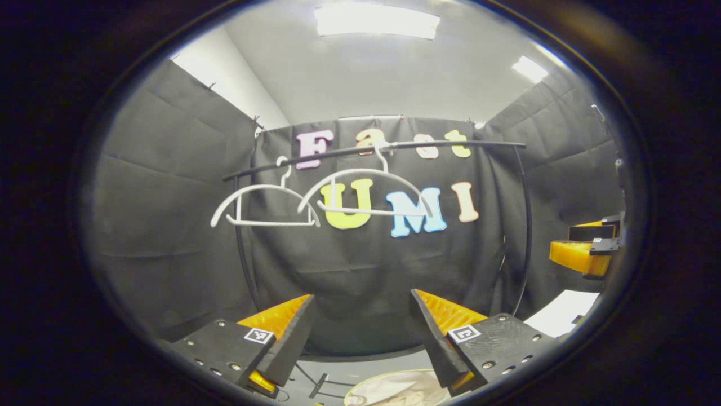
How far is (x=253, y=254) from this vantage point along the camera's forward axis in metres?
0.641

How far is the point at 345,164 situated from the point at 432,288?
0.746m

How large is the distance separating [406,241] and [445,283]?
320 millimetres

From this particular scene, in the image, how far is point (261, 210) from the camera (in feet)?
2.270

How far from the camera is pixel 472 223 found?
0.748 m

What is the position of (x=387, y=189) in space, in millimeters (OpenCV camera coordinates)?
(117, -78, 757)

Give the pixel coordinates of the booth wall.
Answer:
[169, 169]

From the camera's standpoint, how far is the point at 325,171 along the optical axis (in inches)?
29.86

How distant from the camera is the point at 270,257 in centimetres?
66.3

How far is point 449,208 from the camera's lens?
0.750 meters

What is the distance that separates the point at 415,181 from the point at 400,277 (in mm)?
467

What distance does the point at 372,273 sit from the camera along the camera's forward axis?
706mm

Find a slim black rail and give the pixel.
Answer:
(450, 143)

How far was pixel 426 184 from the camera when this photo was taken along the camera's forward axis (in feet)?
2.442

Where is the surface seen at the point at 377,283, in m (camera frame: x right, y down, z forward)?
(0.072, 0.379, 0.699)

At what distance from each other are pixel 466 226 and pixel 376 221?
17.42 inches
